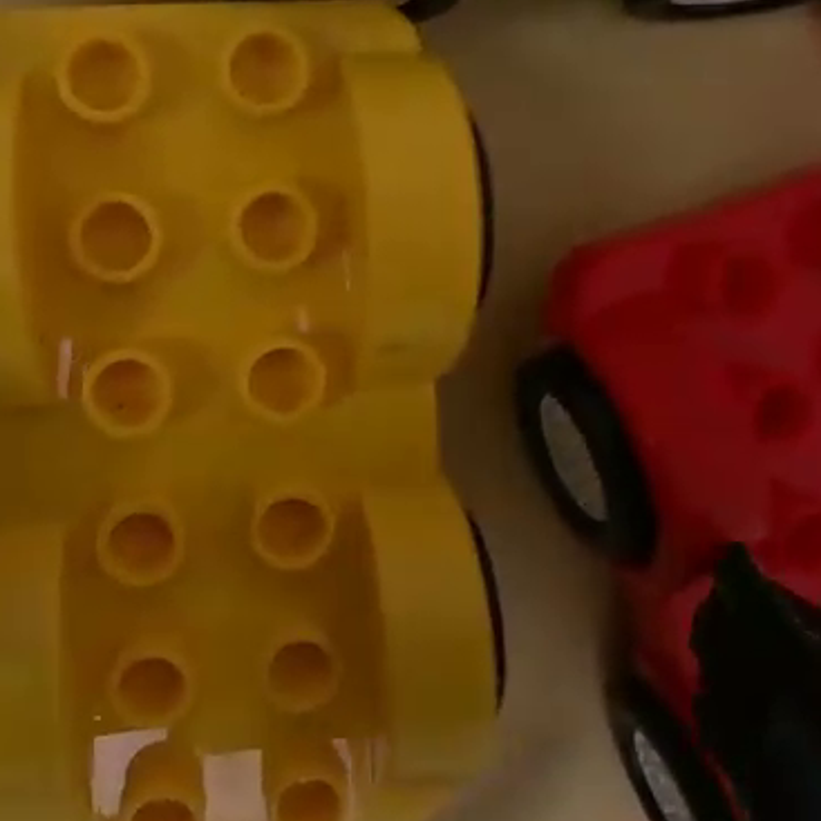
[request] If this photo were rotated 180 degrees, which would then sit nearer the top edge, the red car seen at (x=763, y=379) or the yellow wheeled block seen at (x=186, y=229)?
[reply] The red car
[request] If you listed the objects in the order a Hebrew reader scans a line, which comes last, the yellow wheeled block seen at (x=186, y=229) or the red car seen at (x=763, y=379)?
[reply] The yellow wheeled block
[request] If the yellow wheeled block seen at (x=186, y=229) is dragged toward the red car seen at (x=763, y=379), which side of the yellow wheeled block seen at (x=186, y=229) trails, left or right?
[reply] Left
